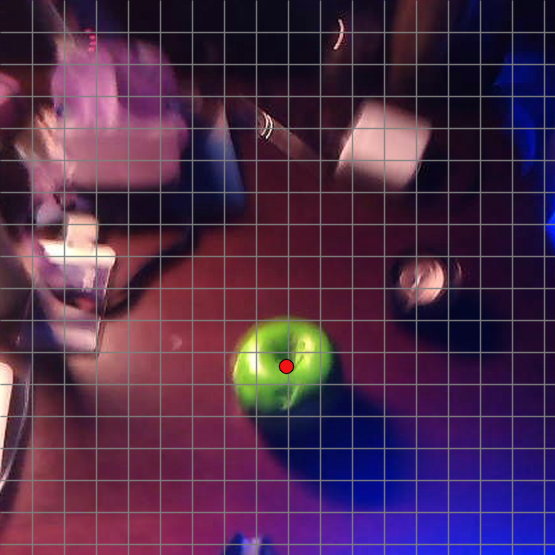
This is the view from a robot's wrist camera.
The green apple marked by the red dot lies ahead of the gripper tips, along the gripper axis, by 27.2 cm.
